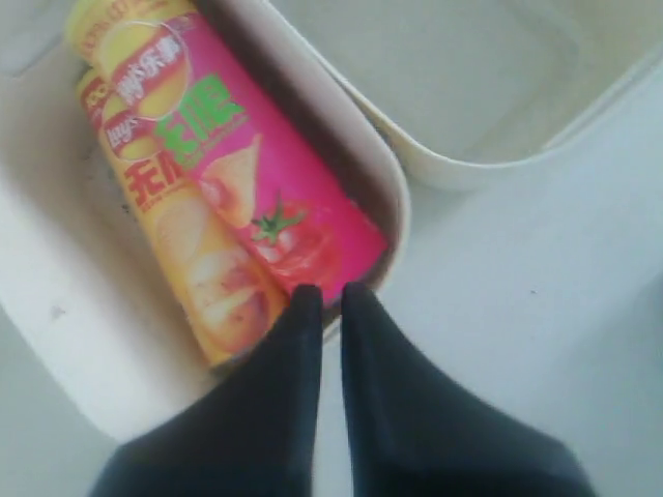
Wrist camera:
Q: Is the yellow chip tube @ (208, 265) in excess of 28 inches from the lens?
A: no
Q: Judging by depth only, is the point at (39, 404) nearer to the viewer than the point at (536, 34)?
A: yes
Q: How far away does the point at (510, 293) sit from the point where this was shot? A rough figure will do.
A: 14 inches
